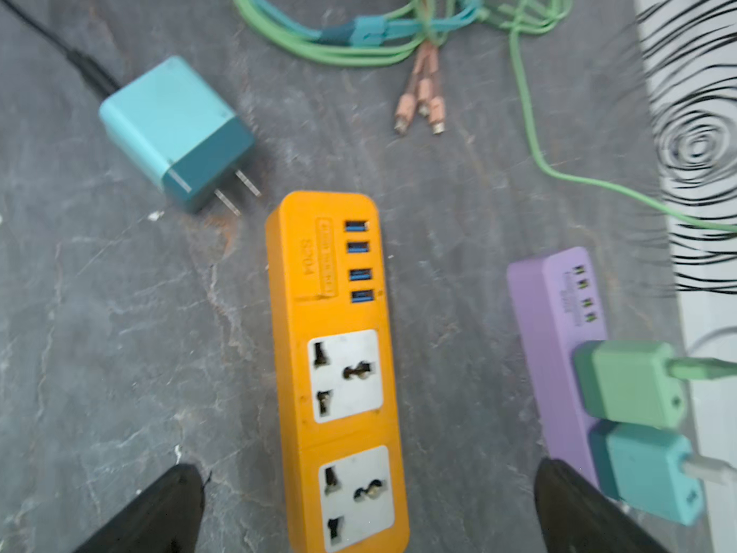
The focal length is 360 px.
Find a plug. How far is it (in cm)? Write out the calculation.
Location: (177, 130)
Opposite edges: (149, 178), (226, 103)
Size in the image = sqrt((226 - 149)^2 + (178 - 103)^2) = 107 px
True size: about 4.3 cm
Depth = focal length * true size / size in the image = 360 * 4.3 / 107 = 14.5 cm
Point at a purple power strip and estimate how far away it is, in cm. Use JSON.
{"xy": [551, 283], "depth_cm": 23.1}
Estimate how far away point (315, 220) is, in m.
0.164
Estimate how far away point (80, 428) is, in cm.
14.1
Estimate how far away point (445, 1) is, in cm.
25.6
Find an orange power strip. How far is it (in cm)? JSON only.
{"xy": [327, 279], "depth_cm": 16.4}
